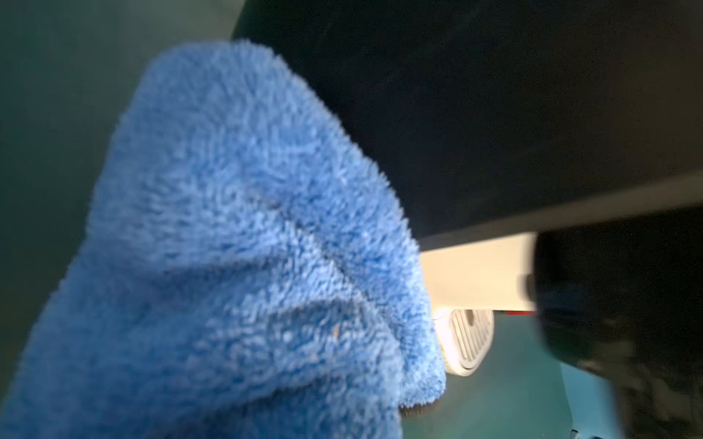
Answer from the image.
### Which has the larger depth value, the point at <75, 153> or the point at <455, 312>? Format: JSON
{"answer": "point at <455, 312>"}

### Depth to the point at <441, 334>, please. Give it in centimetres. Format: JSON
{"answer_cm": 23.7}

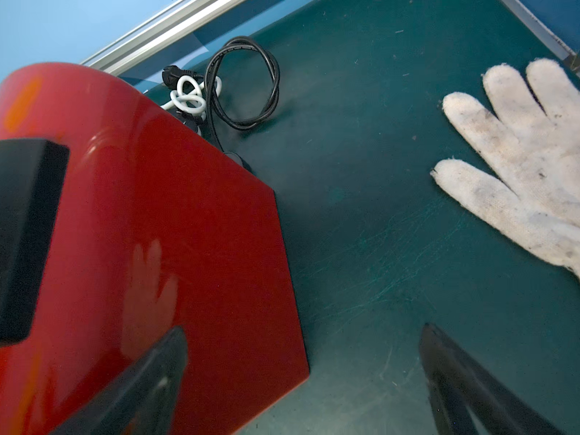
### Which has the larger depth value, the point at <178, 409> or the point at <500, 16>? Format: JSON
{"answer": "point at <500, 16>"}

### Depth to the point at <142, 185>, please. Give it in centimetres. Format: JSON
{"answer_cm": 11.7}

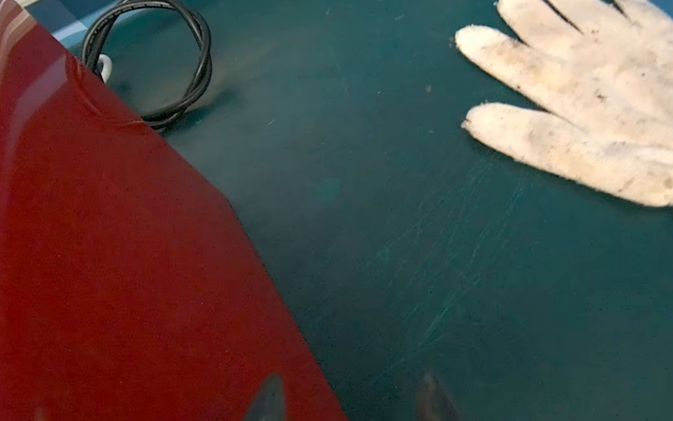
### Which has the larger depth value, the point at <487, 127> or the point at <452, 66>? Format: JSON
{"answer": "point at <452, 66>"}

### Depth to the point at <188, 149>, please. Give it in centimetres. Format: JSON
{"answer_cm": 33.2}

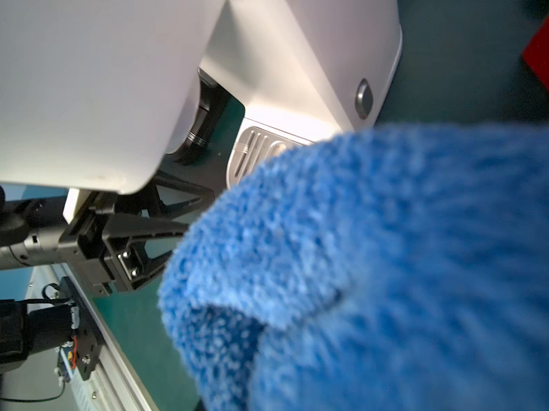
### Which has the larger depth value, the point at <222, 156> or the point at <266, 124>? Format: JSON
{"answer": "point at <222, 156>"}

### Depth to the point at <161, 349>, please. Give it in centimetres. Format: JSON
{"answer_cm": 28.7}

